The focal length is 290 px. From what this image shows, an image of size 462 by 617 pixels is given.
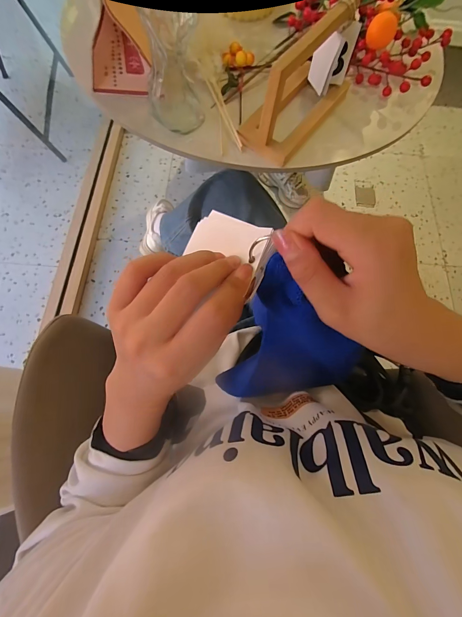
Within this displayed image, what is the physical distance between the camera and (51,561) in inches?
7.96

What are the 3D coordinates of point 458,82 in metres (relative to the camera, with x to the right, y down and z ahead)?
(1.183, -1.175, 1.534)

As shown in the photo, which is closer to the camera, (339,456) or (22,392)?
(339,456)

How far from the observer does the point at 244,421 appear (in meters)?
0.226

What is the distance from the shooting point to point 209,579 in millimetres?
148

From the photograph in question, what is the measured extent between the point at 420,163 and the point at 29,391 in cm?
177.2

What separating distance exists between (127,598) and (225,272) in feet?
0.562

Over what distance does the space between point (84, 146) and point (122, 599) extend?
1677mm

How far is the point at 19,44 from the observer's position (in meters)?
1.692

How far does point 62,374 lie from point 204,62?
19.86 inches

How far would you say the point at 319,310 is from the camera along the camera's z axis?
0.575 feet

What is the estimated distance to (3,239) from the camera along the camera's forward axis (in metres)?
1.181

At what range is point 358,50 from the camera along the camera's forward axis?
1.627ft

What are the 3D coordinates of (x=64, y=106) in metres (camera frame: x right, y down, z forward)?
(-0.799, -0.965, 1.410)

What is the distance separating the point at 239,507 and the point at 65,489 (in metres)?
0.210

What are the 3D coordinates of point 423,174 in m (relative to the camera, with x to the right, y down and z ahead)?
(0.918, -0.640, 1.408)

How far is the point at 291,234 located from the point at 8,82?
7.029 ft

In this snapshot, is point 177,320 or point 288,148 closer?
point 177,320

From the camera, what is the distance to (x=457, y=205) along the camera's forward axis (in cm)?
131.2

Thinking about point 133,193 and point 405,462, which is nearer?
point 405,462

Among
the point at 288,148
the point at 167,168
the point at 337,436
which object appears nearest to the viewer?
the point at 337,436

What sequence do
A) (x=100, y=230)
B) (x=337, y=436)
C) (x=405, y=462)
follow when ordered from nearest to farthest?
1. (x=405, y=462)
2. (x=337, y=436)
3. (x=100, y=230)

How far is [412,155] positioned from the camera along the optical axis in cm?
142.8
